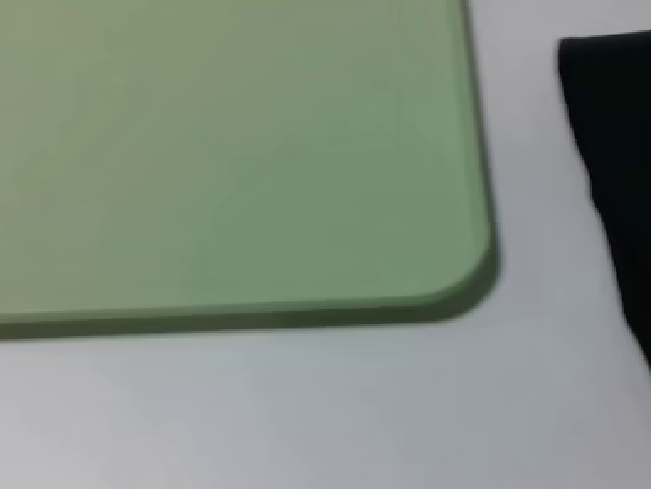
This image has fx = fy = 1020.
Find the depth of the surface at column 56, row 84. Roughly 47.3 cm.
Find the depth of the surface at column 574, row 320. Roughly 38.5 cm.
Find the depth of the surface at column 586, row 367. Roughly 37.4 cm.
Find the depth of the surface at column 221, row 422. Roughly 37.2 cm.
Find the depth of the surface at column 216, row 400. Roughly 37.7 cm.
